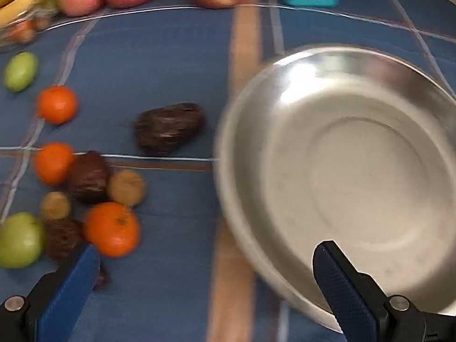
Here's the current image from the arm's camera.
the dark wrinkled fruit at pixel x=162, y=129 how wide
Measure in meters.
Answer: 0.034 m
